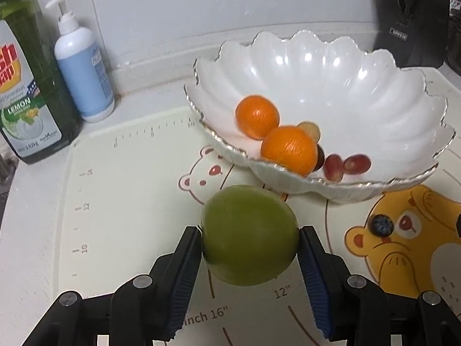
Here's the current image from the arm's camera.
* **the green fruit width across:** 4.0 cm
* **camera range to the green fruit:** 9.7 cm
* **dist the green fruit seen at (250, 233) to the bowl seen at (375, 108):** 28.7 cm
